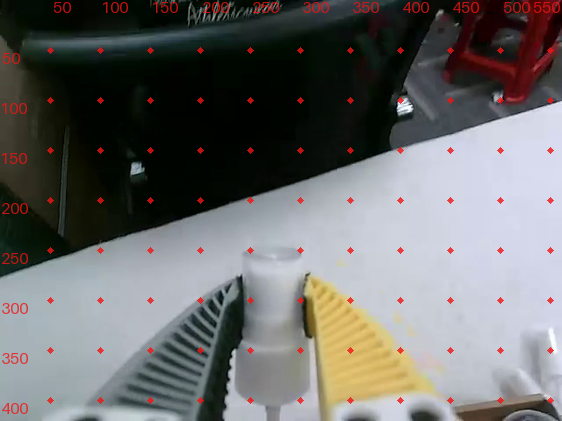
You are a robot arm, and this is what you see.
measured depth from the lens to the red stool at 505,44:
1778 millimetres
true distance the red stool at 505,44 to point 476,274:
1792 millimetres
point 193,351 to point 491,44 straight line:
2065 millimetres
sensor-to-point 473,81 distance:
1727 millimetres
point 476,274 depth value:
398 millimetres
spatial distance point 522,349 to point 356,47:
358 millimetres
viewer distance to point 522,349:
352 millimetres
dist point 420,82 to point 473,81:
222 millimetres
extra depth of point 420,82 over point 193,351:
1670 millimetres
